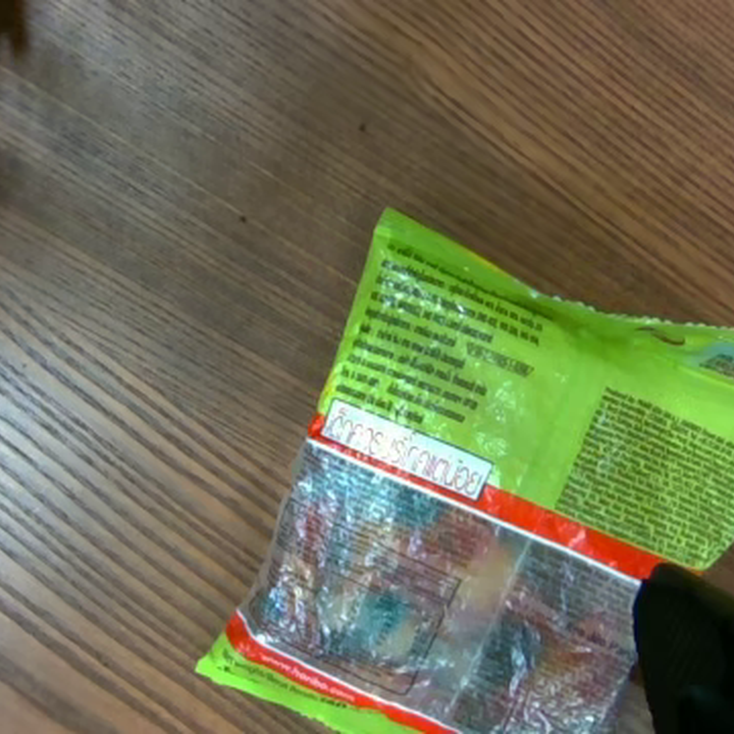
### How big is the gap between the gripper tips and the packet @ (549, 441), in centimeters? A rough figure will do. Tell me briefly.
12 cm away.

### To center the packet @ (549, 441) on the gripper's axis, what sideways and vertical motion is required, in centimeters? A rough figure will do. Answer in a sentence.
Move the gripper 7 cm to the right and 3 cm down.

